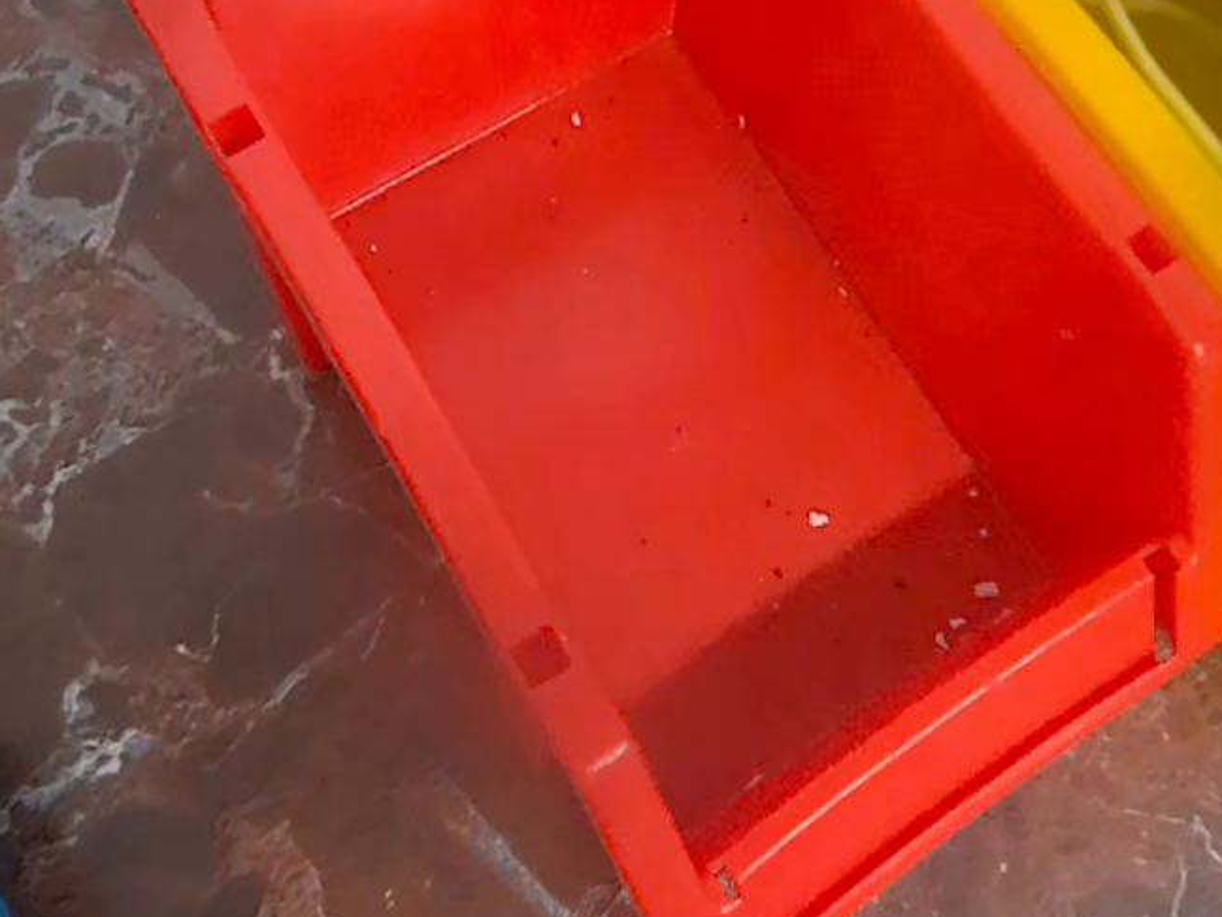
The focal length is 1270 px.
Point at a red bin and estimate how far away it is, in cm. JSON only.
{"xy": [774, 344], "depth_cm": 27.3}
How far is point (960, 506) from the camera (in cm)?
26.5
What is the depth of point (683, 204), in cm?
28.1
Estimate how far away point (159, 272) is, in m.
0.271
